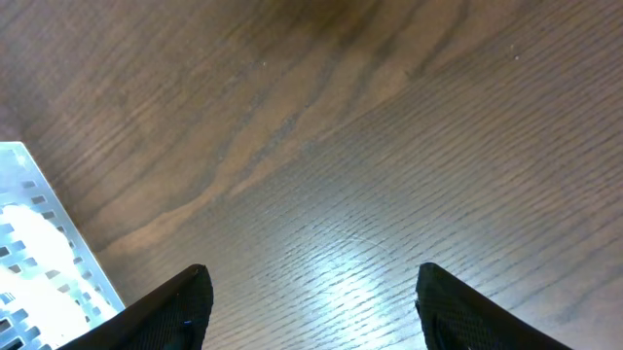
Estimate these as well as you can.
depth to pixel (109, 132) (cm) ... 23.1
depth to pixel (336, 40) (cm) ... 19.0
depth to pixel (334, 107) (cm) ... 19.8
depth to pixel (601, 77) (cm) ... 16.9
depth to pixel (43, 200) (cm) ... 24.3
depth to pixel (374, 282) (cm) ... 21.6
